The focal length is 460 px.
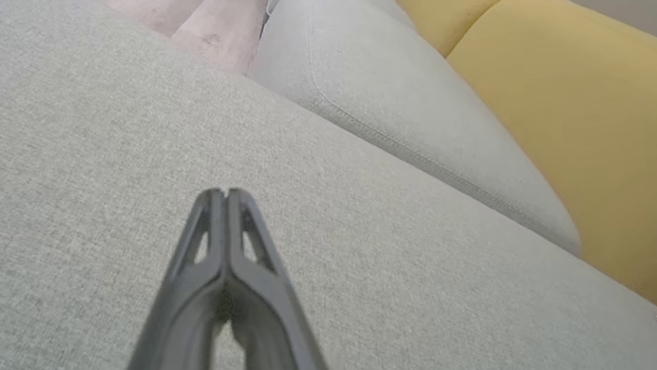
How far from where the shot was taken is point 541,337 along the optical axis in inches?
13.99

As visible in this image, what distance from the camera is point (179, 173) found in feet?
0.83

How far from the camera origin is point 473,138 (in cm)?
82.6

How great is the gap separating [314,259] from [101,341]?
0.434 feet

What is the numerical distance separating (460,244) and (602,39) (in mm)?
978

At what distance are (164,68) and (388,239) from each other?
0.699 feet

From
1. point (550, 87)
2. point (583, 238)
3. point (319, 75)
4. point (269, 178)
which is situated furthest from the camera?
point (550, 87)

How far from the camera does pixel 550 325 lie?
378 millimetres

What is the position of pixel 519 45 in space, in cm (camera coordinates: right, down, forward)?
(51.2, -38.3, 138.2)

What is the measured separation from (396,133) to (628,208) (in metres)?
0.44

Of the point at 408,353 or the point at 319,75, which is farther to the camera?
the point at 319,75

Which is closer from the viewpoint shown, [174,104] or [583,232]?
[174,104]

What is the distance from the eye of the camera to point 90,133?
0.23m

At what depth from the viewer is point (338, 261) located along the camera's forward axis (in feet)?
0.92

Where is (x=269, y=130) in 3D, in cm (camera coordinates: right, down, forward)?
(-4.7, -4.3, 36.2)

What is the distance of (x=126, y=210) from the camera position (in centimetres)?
21.1

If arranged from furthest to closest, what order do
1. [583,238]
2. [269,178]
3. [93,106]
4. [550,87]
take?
[550,87], [583,238], [269,178], [93,106]

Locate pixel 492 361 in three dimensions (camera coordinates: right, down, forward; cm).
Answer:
(9.4, 10.3, 30.0)

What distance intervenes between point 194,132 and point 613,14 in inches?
67.45

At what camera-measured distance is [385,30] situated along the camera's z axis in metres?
1.18

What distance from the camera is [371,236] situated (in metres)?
0.32

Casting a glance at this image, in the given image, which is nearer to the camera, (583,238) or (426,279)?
(426,279)

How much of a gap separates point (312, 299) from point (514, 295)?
7.76 inches
